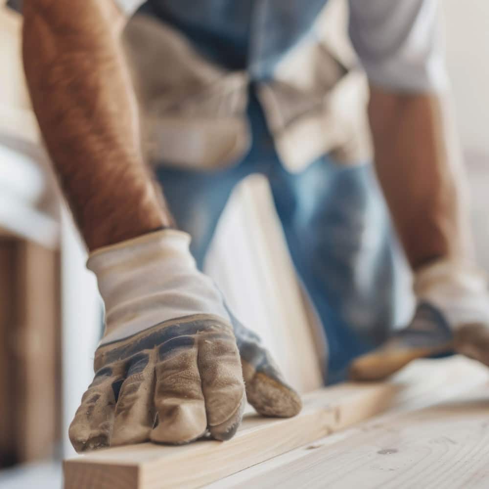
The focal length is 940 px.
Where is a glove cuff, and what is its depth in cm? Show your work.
Position in the image: (151, 283)
Endpoints: (98, 285), (211, 282)
Size in pixels = sqrt((211 - 98)^2 + (285 - 282)^2) = 113 px
Actual size: about 9.2 cm
Distance = focal length * actual size / size in pixels = 940 * 9.2 / 113 = 76.5 cm
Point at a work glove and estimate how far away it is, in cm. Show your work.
Position in the image: (171, 353)
Endpoints: (124, 241), (216, 439)
Size in pixels = sqrt((216 - 124)^2 + (439 - 241)^2) = 218 px
Actual size: about 16.7 cm
Distance = focal length * actual size / size in pixels = 940 * 16.7 / 218 = 72.0 cm
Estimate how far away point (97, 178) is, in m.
0.79
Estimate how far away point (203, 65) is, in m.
1.10
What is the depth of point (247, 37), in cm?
109.3
